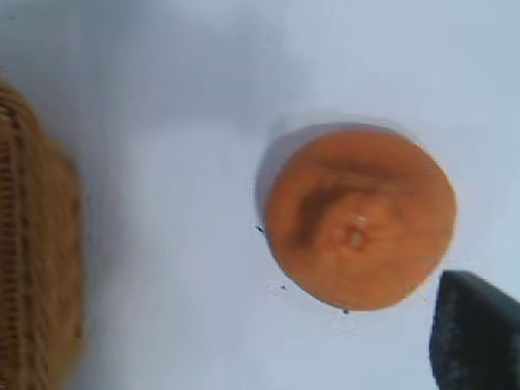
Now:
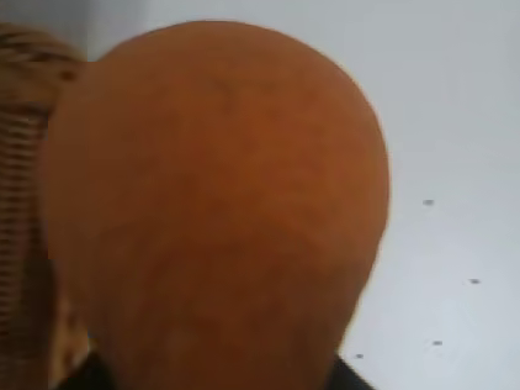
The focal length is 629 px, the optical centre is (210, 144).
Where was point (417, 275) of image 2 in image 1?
hidden
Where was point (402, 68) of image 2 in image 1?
[315, 35]
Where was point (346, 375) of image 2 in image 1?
on the gripper
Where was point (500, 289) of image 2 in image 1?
[476, 216]
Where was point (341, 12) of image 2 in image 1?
[250, 5]
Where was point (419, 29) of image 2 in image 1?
out of view
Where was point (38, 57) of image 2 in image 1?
out of view
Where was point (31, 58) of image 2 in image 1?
out of view
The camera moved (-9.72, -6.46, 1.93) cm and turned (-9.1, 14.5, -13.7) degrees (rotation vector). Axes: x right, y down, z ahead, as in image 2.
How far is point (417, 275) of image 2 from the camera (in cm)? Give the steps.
Match in image 1: hidden, so can't triangulate
Depth ≈ 30.3 cm
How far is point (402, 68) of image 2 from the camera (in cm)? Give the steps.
Match in image 1: (315, 35)
Lens distortion: small
Without the rotation = (315, 35) rotated by (9.1, -14.5, 13.7) degrees = (192, -59)
Parallax in x = 192 − 402 = -210 px
Pixels from centre = 192 − 210 = -18 px
Depth = (focal length × move right − pixels from centre × move ahead) ÷ parallax = (629 × (-9.72) − (-18) × 1.93) ÷ (-210) = (-6113.88 − (-34.74)) ÷ (-210) = -6079.14 ÷ (-210) = 28.9 cm
